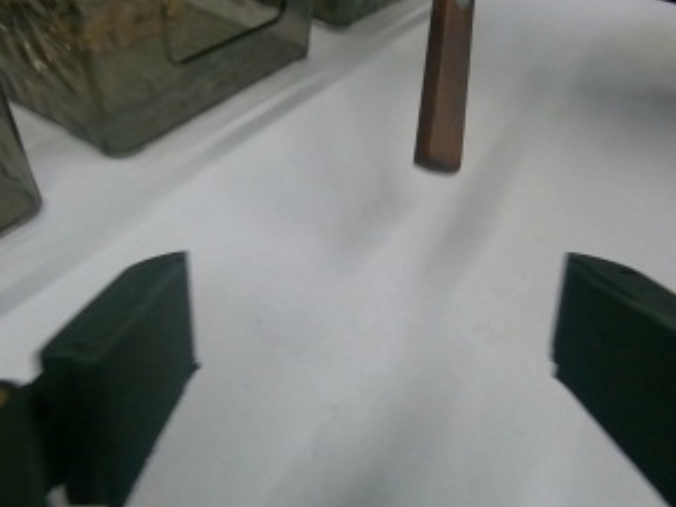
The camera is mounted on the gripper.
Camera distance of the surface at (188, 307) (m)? 0.095 meters.
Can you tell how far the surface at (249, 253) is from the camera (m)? 0.193 meters.
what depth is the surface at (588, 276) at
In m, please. 0.077 meters.
